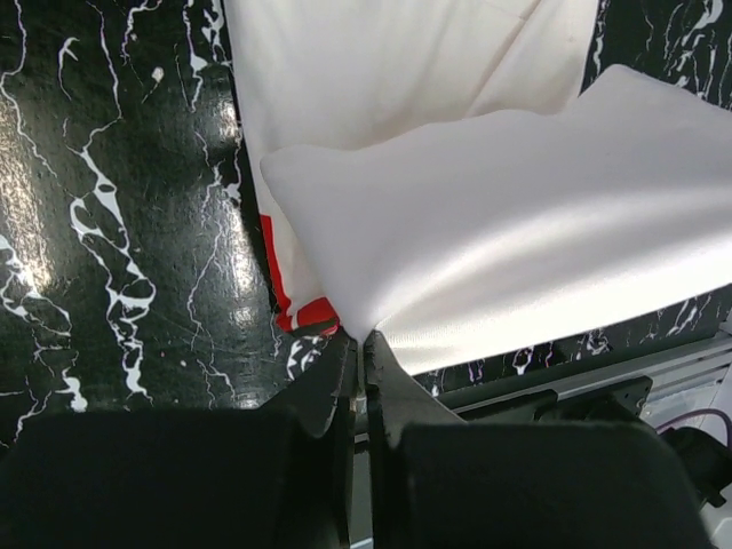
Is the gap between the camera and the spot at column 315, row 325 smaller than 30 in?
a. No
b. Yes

b.

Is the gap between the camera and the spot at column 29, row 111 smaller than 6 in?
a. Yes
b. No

b.

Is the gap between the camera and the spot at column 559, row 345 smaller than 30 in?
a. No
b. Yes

b.

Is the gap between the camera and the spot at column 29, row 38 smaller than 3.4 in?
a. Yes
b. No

b.

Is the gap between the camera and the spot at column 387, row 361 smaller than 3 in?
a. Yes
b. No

b.

